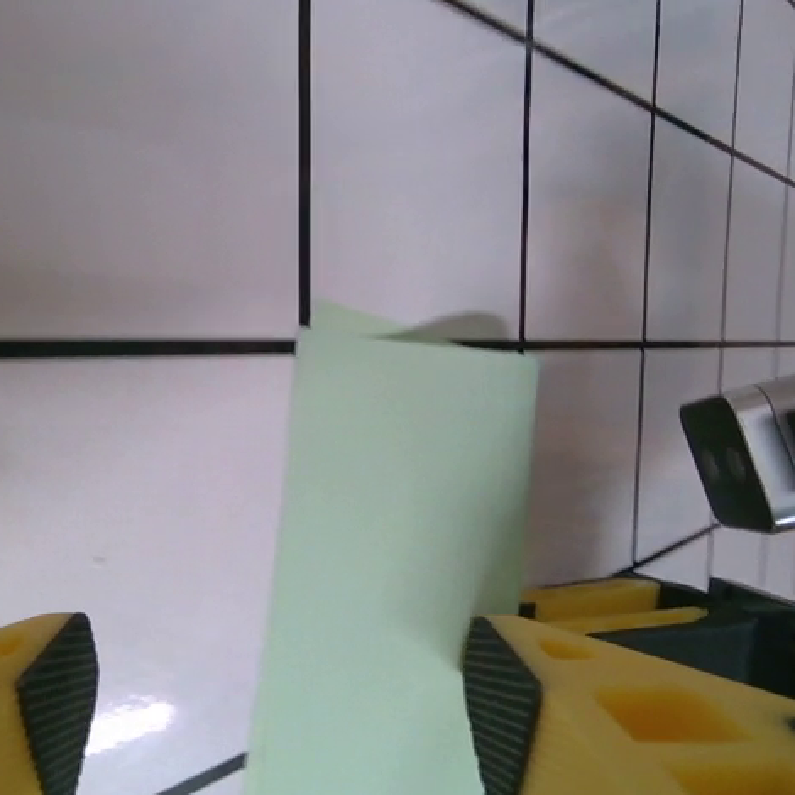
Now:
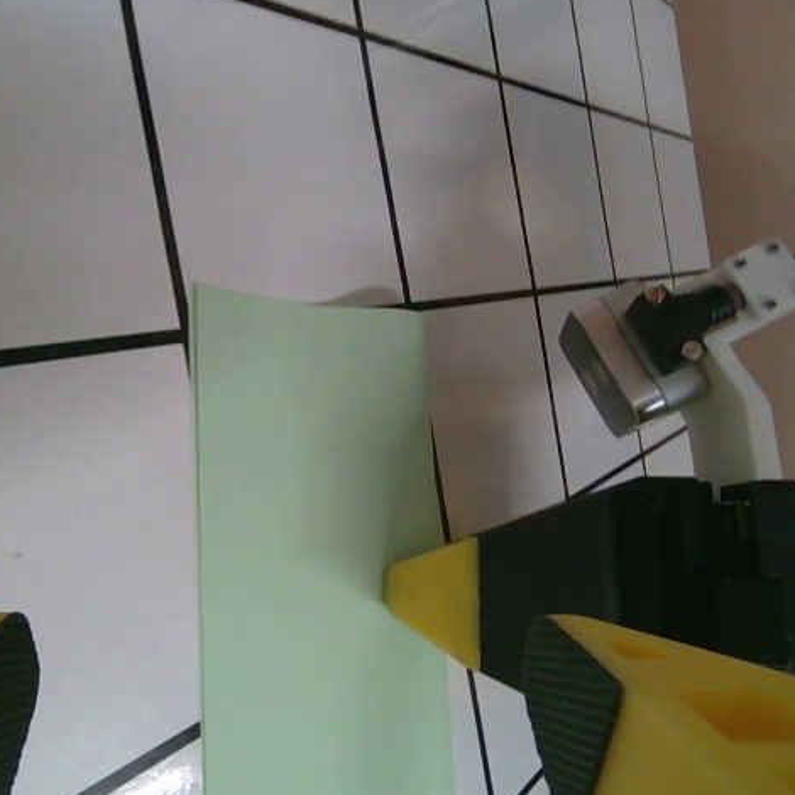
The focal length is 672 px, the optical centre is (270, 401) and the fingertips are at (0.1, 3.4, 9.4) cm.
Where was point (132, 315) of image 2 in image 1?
[256, 317]
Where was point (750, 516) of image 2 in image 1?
out of view
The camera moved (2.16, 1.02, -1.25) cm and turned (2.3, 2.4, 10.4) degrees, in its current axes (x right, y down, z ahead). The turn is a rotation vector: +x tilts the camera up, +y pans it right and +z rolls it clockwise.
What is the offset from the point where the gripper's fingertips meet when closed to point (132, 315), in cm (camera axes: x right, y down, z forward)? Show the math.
In image 1: (256, 317)
Lens distortion: small
With the camera's turn undone = (256, 317) rotated by (-2.3, -2.4, -10.4) degrees = (216, 350)
Disparity in x = 216 - 132 = 84 px
Pixels from centre = 216 - 270 = -54 px
Depth = (focal length × move right - pixels from centre × move ahead) / disparity = (672 × 2.16 - (-54) × (-1.25)) / 84 = (1451.52 - 67.5) / 84 = 1384.02 / 84 = 16.5 cm
Right of the camera = (x - centre x) × depth / focal length = (132 - 270) × 16.5 / 672 = -3.4 cm
Down from the camera = (y - centre y) × depth / focal length = (315 - 401) × 16.5 / 672 = -2.1 cm
From the fingertips = (right, down, depth) - fingertips = (-3.4, -2.1, 16.5) - (0.1, 3.4, 9.4) = (-3.5, -5.5, 7.1) cm
Between the fingers? no
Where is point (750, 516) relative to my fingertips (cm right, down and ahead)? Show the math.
In image 1: out of view, so can't triangulate
Depth ≈ 15.6 cm
Right of the camera ≈ 11.3 cm
Down from the camera ≈ 2.7 cm
From the fingertips = (right, down, depth) - fingertips = (11.3, 2.7, 15.6) - (0.1, 3.4, 9.4) = (11.2, -0.7, 6.2) cm
Between the fingers? no
